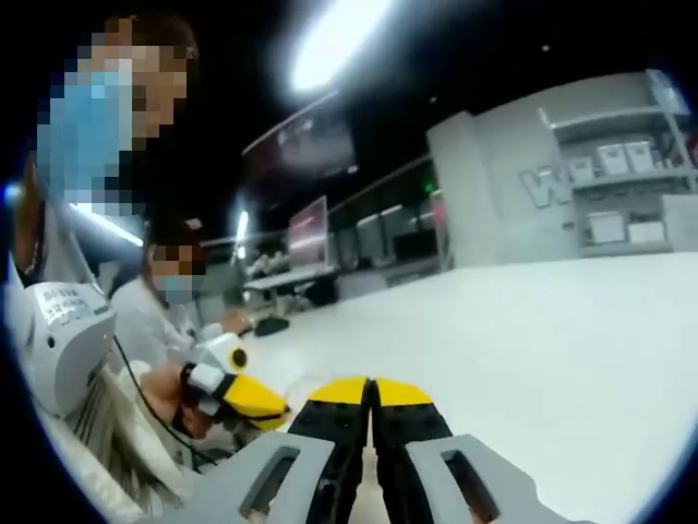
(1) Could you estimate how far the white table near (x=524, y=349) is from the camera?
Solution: 0.23 m.
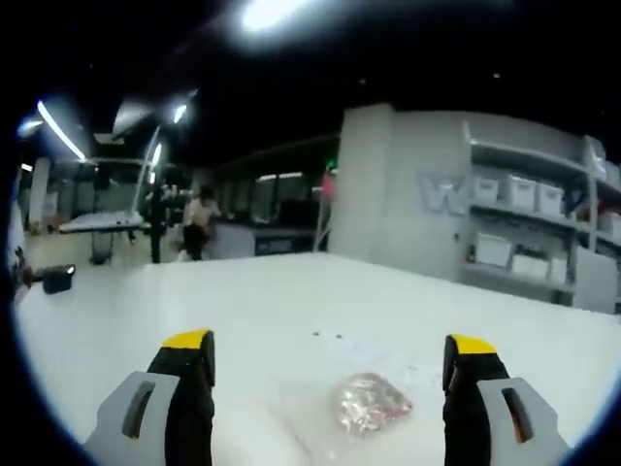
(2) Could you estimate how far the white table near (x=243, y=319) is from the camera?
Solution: 0.30 m.
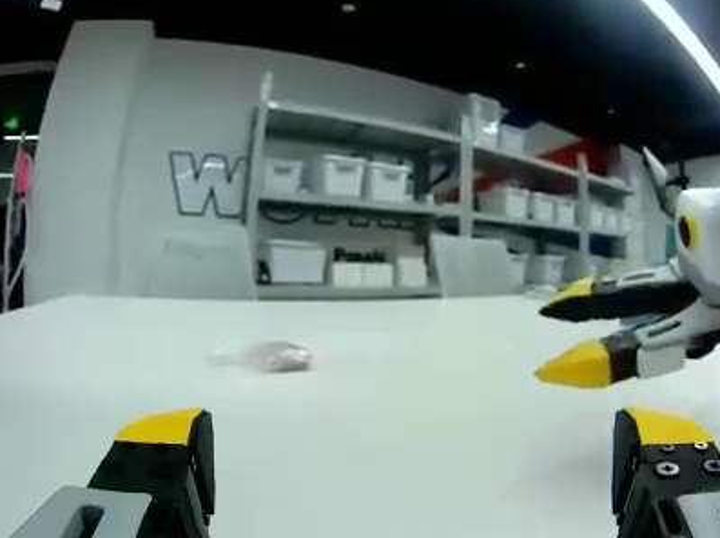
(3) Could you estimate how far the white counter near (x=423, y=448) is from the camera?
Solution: 0.25 m.
